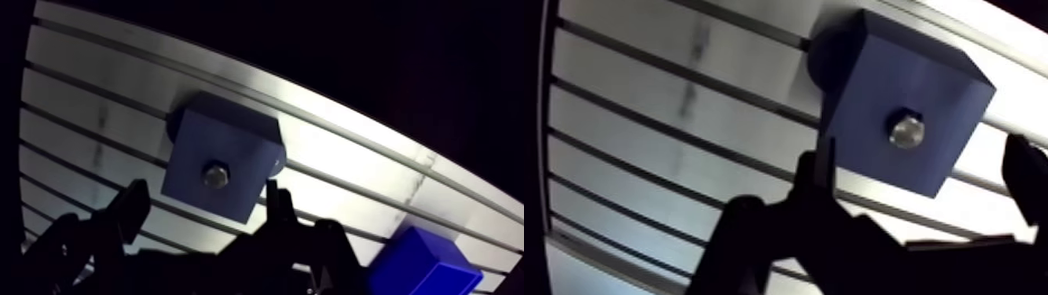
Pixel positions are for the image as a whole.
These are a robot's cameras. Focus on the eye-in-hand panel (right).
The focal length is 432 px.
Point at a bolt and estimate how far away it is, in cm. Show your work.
Position in the image: (908, 129)
Opposite edges: (897, 145), (920, 121)
Span in the image = sqrt((920 - 897)^2 + (145 - 121)^2) = 33 px
Physical span ≈ 1.8 cm
Depth = focal length * physical span / span in the image = 432 * 1.8 / 33 = 23.6 cm
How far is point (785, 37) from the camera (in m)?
0.283
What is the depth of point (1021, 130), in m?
0.309
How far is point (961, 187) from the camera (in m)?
0.323
